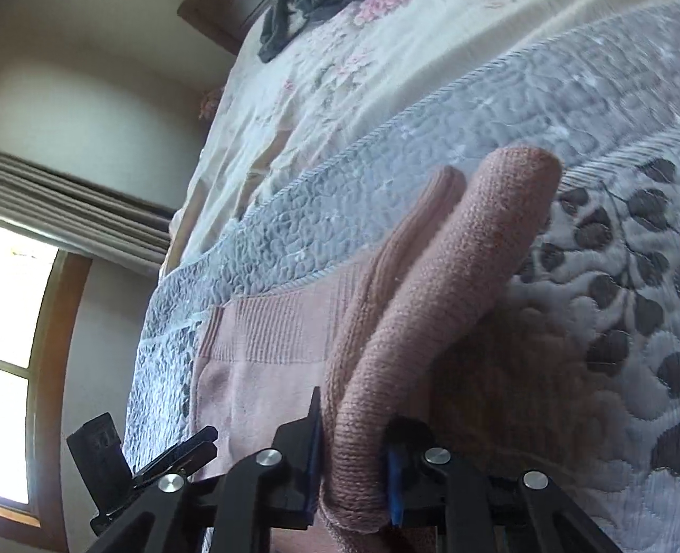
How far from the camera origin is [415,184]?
285mm

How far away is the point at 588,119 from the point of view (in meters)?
0.155

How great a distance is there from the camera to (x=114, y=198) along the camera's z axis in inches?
47.58

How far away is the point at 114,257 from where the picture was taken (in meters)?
1.162

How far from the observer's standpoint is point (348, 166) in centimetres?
38.3

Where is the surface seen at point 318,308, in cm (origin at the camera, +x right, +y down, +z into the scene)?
(-1.8, 2.7, 26.8)

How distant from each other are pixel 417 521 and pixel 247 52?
4.780 ft

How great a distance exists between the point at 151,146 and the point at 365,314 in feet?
5.950

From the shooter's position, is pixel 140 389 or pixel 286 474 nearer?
pixel 286 474

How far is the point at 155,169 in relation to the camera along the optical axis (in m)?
1.412

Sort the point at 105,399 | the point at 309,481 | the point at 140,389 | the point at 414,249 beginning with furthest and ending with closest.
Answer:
the point at 105,399
the point at 140,389
the point at 414,249
the point at 309,481

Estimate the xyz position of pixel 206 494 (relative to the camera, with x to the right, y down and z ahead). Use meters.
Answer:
(-0.034, 0.053, 0.062)

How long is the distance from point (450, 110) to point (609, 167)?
0.566ft

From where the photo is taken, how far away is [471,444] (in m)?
0.156

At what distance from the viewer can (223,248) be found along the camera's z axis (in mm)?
525

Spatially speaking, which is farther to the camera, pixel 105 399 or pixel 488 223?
pixel 105 399

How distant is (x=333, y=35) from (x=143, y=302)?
133.5 cm

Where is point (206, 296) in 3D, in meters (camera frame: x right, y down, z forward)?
(-0.227, 0.030, 0.517)

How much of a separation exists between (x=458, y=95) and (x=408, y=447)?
0.312 m

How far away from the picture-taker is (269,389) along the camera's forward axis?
287mm

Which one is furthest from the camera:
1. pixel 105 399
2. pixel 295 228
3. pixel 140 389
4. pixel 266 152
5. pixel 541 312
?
pixel 105 399

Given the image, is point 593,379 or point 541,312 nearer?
point 593,379

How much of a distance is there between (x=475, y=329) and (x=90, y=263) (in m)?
1.598
